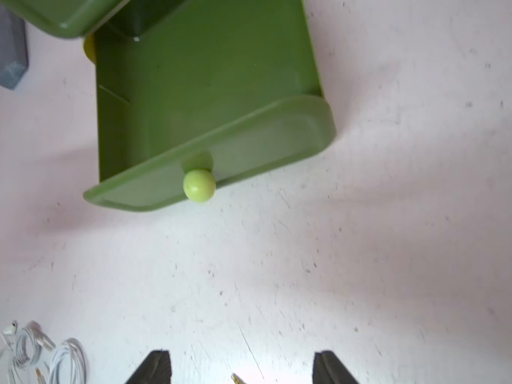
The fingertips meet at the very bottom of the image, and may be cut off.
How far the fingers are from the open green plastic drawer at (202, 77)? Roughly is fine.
9 inches in a straight line.
